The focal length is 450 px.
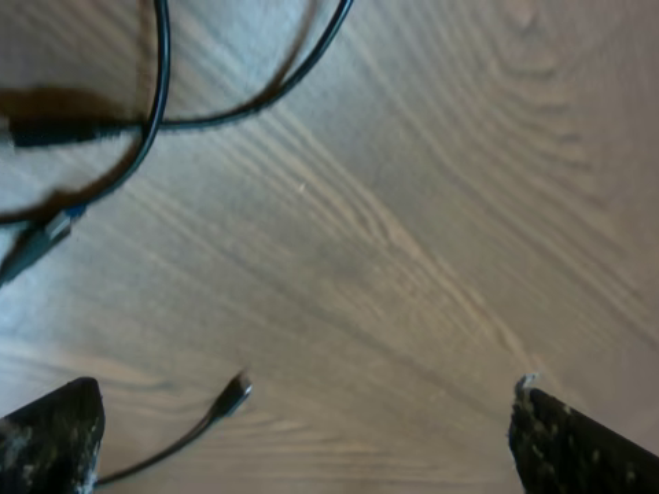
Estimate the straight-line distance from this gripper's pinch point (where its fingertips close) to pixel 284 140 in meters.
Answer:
0.142

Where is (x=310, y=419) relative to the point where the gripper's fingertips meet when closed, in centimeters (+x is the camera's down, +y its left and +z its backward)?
(9.9, 1.0, -24.7)

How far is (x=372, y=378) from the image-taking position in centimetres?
34.6

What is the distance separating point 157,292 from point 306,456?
221mm

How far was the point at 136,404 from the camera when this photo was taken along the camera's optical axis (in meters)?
0.259

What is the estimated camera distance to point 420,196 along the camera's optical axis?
0.265 m

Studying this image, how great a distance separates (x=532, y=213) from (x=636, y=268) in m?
0.193

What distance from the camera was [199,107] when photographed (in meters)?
0.184

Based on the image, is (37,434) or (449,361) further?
(449,361)

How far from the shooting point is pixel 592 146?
1.006 ft

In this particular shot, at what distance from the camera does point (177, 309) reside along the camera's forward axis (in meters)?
0.235

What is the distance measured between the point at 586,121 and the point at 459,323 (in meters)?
0.167

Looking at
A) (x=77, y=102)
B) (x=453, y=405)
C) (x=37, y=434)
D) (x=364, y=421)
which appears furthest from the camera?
(x=453, y=405)

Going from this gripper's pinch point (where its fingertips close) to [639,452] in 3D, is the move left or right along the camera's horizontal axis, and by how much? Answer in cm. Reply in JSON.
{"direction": "right", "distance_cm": 5.0}

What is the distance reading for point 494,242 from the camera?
0.318 m

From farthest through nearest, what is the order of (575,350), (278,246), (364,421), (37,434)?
(575,350) > (364,421) > (278,246) > (37,434)

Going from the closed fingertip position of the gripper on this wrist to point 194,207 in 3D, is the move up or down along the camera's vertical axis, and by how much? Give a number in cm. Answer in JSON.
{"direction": "up", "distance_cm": 5.2}

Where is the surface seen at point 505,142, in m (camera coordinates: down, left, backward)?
(-0.063, -0.105, -0.270)

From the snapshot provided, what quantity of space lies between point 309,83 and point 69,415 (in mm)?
163

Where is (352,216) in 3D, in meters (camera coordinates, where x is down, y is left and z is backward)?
(-0.017, -0.012, -0.251)

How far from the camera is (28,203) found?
0.175m

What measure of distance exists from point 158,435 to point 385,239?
19.1cm

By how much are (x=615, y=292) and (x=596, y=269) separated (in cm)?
6.4

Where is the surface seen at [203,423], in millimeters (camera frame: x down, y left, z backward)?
(118, 84, -293)

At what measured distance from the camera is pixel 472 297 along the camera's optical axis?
1.129 ft

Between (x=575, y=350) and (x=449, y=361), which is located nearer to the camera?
(x=449, y=361)
